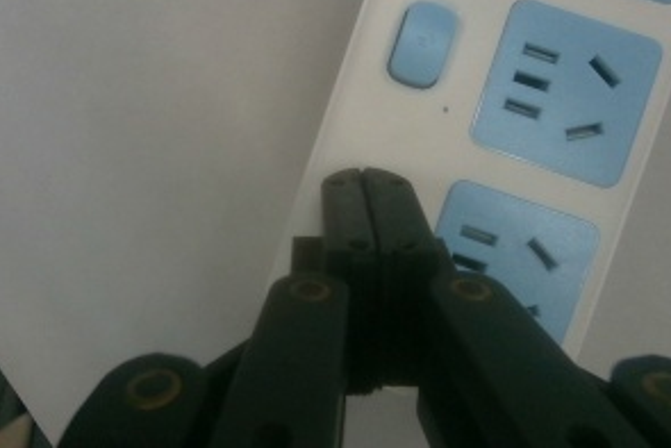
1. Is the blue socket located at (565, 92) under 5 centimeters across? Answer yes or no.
Yes
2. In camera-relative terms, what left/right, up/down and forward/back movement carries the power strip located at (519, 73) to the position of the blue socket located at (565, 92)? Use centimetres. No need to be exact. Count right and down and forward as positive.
[+1, +0, +0]
